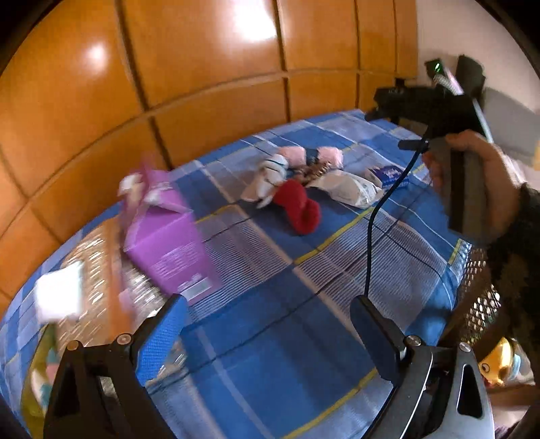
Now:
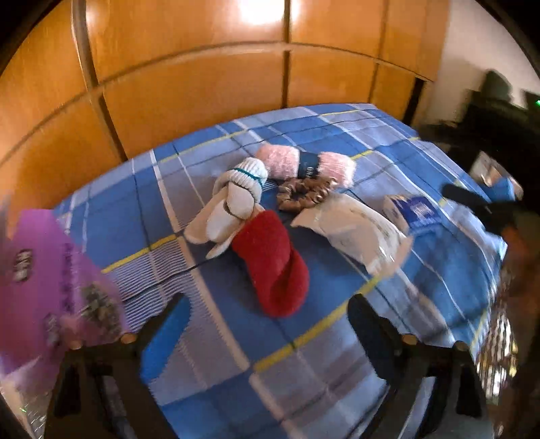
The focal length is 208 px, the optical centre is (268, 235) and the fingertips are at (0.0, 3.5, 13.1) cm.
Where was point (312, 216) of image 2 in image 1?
[317, 180]
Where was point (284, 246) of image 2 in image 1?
[303, 194]
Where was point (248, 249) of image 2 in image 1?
[283, 198]
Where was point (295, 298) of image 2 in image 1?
[314, 221]
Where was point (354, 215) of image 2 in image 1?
[342, 176]
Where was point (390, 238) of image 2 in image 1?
[368, 187]
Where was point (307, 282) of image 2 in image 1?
[319, 212]
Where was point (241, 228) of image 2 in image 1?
[277, 190]
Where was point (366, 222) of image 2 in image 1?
[350, 178]
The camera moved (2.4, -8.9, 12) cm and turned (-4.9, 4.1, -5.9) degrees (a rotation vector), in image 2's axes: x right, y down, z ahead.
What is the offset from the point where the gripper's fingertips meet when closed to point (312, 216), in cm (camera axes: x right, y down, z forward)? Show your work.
Match in image 1: (317, 180)
Lens distortion: small
Without the rotation = (317, 180) rotated by (4.9, -4.1, 5.9) degrees = (309, 166)
Parallax in y = 166 - 216 = -50 px
Pixels from centre = 166 - 235 = -69 px
Depth = (focal length · move down - pixels from centre · move ahead) / parallax = (208 · (-8.9) - (-69) · 12) / (-50) = (-1851.2 - (-828)) / (-50) = -1023.2 / (-50) = 20.5 cm
Right of the camera ≈ 4.4 cm
Down from the camera ≈ -2.0 cm
From the fingertips = (right, down, depth) - fingertips = (4.4, -2.0, 20.5) - (0.0, 3.5, 13.1) = (4.4, -5.5, 7.4) cm
Between the fingers? no
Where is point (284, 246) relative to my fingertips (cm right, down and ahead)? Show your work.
Match in image 1: (303, 194)
Lens distortion: small
Without the rotation = (303, 194) rotated by (4.9, -4.1, 5.9) degrees = (293, 179)
Parallax in y = 179 - 246 = -67 px
Pixels from centre = 179 - 235 = -56 px
Depth = (focal length · move down - pixels from centre · move ahead) / parallax = (208 · (-8.9) - (-56) · 12) / (-67) = (-1851.2 - (-672)) / (-67) = -1179.2 / (-67) = 17.6 cm
Right of the camera = (x - centre x) · depth / focal length = (284 - 268) · 17.6 / 208 = 1.4 cm
Down from the camera = (y - centre y) · depth / focal length = (246 - 235) · 17.6 / 208 = 0.9 cm
From the fingertips = (right, down, depth) - fingertips = (1.4, 0.9, 17.6) - (0.0, 3.5, 13.1) = (1.4, -2.6, 4.5) cm
Between the fingers? no
